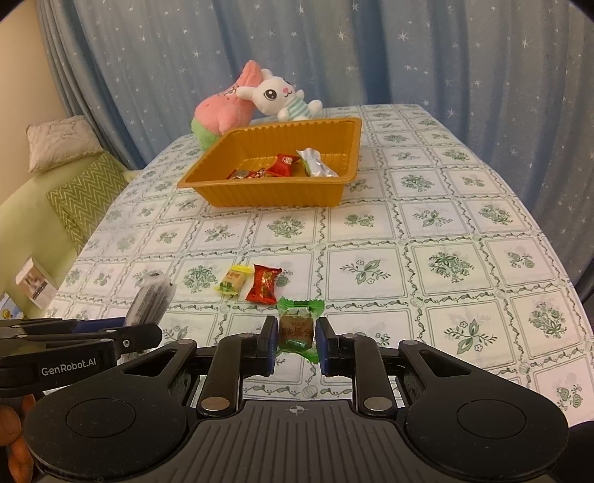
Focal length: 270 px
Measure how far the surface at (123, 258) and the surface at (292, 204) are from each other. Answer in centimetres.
That's roughly 29.6 centimetres.
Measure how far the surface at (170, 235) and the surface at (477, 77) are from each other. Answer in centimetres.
That's roughly 90.7 centimetres.
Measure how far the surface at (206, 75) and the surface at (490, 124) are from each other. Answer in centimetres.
That's roughly 100.3 centimetres.
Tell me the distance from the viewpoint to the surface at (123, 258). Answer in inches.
The camera is 15.8 inches from the surface at (123, 258).
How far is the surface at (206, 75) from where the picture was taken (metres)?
The camera is 0.836 metres from the surface at (206, 75).
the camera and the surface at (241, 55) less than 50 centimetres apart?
nope
